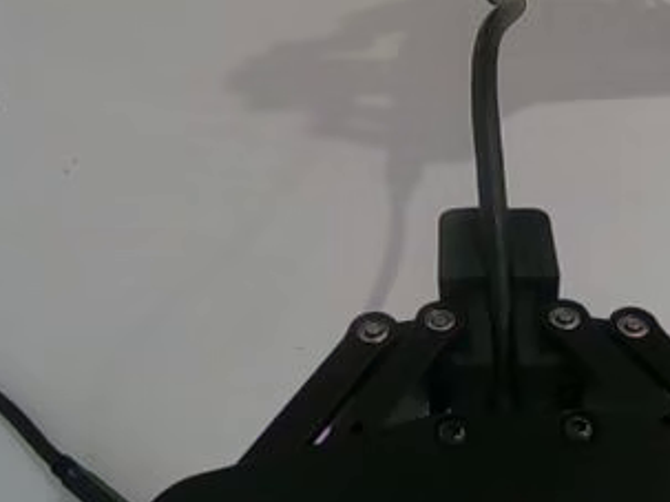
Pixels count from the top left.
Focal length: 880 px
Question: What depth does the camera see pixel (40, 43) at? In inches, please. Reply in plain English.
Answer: 17.0 in from the camera.

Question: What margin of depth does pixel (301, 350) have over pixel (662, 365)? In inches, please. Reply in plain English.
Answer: My estimate is 6.3 in.

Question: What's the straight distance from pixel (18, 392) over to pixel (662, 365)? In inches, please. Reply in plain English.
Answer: Somewhere around 9.6 in.

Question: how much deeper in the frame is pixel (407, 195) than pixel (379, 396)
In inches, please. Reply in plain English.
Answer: It's 7.1 in farther away.

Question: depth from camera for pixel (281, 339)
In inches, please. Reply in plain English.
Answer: Its depth is about 11.8 in.

